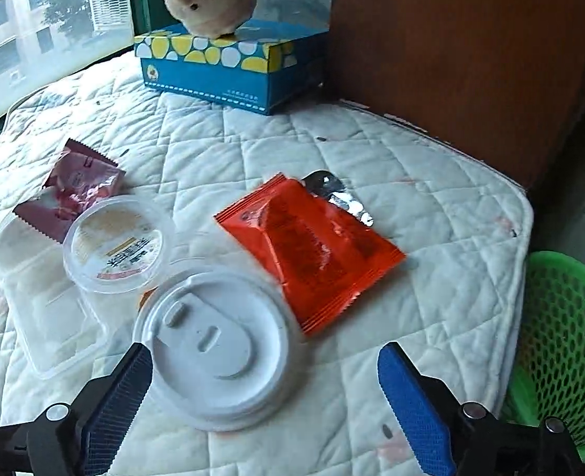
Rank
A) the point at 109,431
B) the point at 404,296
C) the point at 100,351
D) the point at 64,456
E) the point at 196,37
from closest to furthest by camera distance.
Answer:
the point at 64,456 → the point at 109,431 → the point at 100,351 → the point at 404,296 → the point at 196,37

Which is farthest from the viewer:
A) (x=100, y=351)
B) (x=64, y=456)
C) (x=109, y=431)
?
(x=100, y=351)

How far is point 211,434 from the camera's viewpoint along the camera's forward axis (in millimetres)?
148

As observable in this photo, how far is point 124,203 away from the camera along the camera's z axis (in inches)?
7.28

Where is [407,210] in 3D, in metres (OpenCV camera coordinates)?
(0.100, -0.025, 0.267)

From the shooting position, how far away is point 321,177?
9.62 inches

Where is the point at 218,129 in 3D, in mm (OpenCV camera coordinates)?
(-80, -121, 336)

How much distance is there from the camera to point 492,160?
1.094ft

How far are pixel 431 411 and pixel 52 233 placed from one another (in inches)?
8.97

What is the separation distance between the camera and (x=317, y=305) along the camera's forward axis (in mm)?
191

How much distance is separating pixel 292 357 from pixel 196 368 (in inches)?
2.04

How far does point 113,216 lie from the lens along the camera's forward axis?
0.589 feet

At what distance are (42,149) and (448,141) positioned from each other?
52.1cm

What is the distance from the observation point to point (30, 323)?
174 mm

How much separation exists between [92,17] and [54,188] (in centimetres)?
52.6

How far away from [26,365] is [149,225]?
138mm

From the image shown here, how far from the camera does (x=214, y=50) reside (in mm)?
312

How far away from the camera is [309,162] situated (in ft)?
0.99

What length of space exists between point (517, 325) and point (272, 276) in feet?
0.66

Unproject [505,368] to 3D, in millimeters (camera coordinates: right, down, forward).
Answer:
(159, 91, 184)

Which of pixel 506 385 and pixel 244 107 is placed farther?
pixel 244 107

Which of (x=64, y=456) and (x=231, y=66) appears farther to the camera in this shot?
(x=231, y=66)

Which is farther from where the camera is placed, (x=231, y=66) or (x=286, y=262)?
(x=231, y=66)
